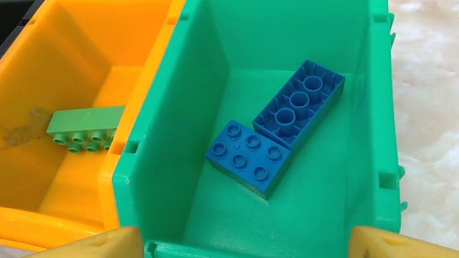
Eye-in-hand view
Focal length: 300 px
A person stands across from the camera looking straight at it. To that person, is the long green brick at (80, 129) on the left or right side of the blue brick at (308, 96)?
right
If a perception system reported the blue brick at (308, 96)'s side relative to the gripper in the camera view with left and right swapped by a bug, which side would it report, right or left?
left
